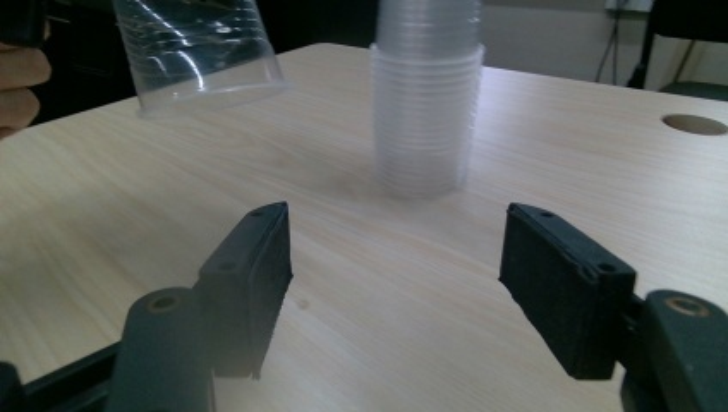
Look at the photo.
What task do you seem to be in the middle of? It looks like a task of handling or stacking clear plastic cups on a table.
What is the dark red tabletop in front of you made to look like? The tabletop isn't dark red; it's a pale, light wood-grain colour.
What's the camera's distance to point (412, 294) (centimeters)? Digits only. 19.1
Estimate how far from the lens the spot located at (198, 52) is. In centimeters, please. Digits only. 14.2
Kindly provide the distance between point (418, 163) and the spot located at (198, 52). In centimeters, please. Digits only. 14.7
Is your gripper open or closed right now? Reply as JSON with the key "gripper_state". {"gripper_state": "open"}
